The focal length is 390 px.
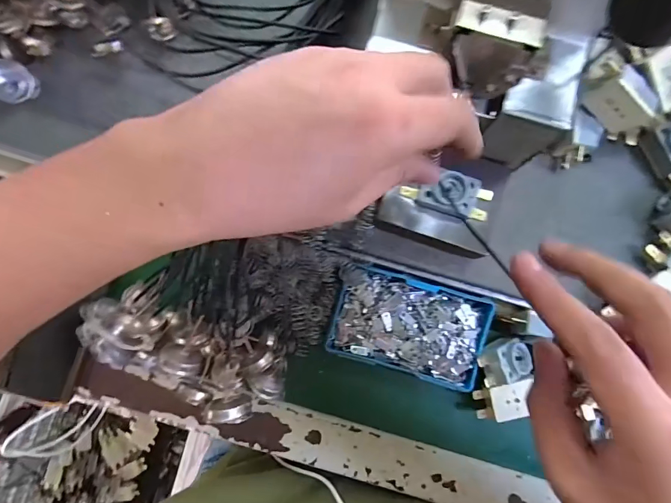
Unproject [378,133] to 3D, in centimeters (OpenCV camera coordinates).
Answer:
(1.6, -4.3, 14.1)

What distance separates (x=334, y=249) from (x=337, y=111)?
0.512 ft

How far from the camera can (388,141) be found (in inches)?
5.66

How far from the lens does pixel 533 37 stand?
19.5cm

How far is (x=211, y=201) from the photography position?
140 millimetres

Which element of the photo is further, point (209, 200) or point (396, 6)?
point (396, 6)

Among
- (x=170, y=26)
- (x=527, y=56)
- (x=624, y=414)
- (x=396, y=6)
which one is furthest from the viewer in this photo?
(x=170, y=26)

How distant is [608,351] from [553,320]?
0.065 feet

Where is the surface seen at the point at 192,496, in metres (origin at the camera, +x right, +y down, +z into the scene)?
(-0.103, 0.176, 0.278)

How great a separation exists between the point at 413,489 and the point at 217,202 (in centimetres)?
27.9

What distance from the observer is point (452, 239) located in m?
0.269

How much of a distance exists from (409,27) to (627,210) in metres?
0.217

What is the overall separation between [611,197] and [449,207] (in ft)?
0.465

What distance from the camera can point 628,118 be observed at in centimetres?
26.5

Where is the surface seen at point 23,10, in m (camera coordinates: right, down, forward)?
(-0.208, -0.161, 0.257)

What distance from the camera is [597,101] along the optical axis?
265 millimetres

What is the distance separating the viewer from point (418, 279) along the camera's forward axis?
297 mm

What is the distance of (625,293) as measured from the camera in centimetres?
15.3

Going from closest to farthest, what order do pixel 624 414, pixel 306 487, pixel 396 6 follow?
pixel 624 414, pixel 396 6, pixel 306 487

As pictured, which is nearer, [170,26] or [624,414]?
[624,414]

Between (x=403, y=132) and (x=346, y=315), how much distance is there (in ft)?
0.587

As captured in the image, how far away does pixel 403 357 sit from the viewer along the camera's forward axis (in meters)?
0.292

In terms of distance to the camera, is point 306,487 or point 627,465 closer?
point 627,465
